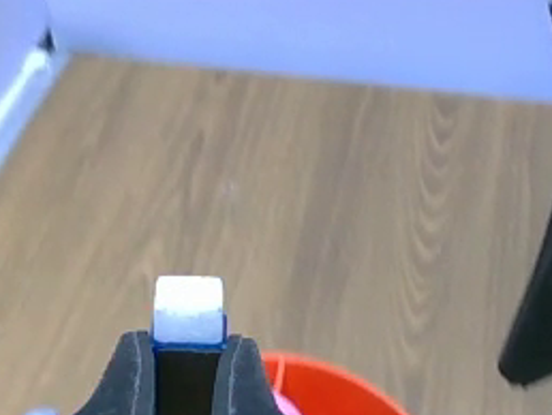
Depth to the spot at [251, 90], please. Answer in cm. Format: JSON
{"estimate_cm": 62.2}

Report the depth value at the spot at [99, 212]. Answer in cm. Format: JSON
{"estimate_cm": 54.0}

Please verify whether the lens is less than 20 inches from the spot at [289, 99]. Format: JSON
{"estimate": false}

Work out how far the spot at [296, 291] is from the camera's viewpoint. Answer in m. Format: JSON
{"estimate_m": 0.487}

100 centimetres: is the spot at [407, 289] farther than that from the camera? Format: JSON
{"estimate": false}

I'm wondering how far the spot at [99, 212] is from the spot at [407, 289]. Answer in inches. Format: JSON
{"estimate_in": 8.0}

